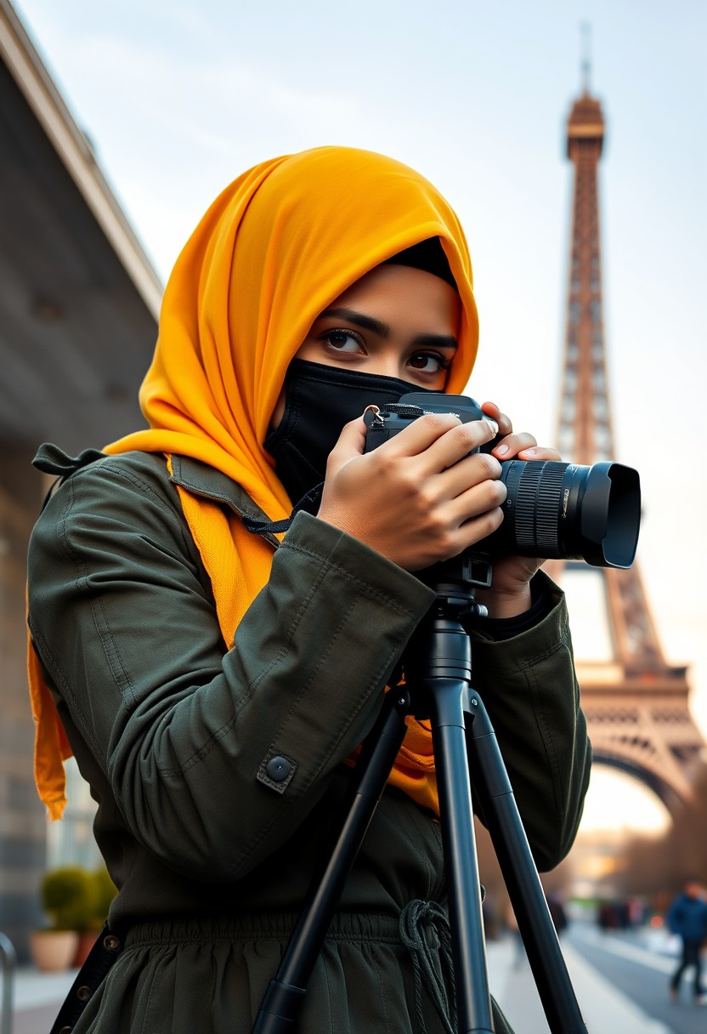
1. How far does the camera sit from the dslr camera located at (540,493)?
approx. 113.5 cm
2. From the dslr camera located at (540,493), how far is the black face mask located at (323,417)?
approx. 21.8 cm
3. How far apart are pixel (319,369) and the lens focus ring located at (535,506) in real space, point to point?
approx. 23.1 cm
